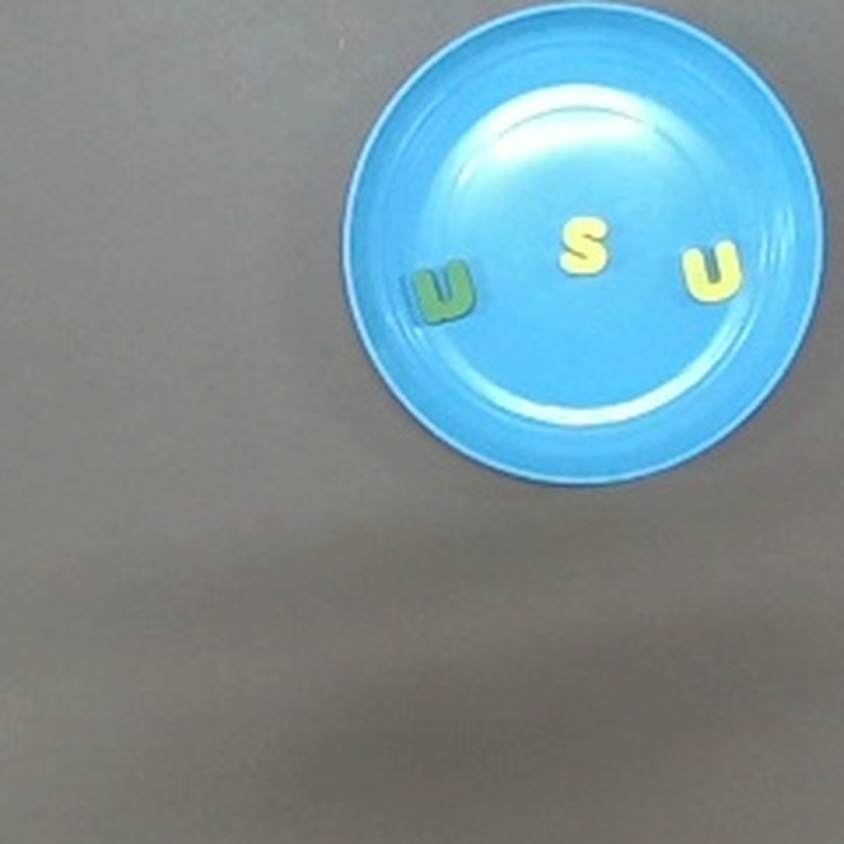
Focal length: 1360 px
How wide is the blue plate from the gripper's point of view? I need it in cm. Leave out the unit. 19.7
